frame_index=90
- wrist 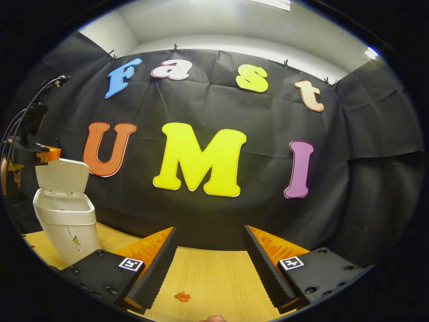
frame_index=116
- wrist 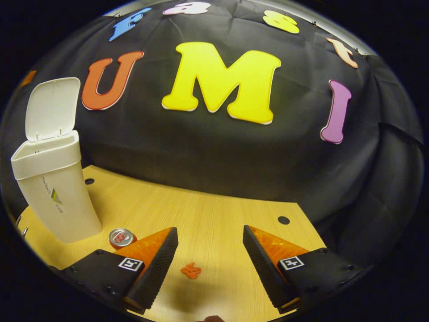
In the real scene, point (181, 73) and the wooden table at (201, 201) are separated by 535mm, point to point.
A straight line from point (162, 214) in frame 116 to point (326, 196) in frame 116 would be 772mm long.
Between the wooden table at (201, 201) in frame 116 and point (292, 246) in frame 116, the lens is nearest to point (292, 246) in frame 116.
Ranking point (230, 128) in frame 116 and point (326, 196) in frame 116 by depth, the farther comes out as point (326, 196) in frame 116.
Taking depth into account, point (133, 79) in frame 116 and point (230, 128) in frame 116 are 402mm apart.
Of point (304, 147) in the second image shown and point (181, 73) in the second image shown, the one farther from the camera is point (304, 147) in the second image shown.
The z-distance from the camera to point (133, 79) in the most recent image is 358mm.
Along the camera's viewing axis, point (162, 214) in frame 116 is 427mm out.
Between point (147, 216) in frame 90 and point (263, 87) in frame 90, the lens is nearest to point (147, 216) in frame 90.
